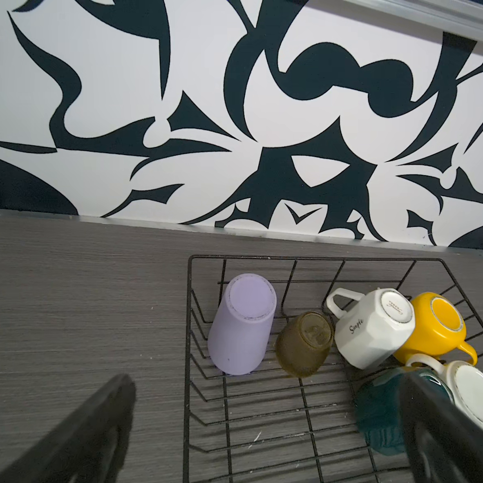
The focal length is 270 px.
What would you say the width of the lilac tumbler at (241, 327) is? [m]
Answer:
~0.07m
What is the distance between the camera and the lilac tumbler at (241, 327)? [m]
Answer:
~0.31m
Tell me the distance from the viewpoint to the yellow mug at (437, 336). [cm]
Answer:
~39cm
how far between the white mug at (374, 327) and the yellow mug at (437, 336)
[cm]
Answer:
~10cm
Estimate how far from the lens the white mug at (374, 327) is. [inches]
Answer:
~15in
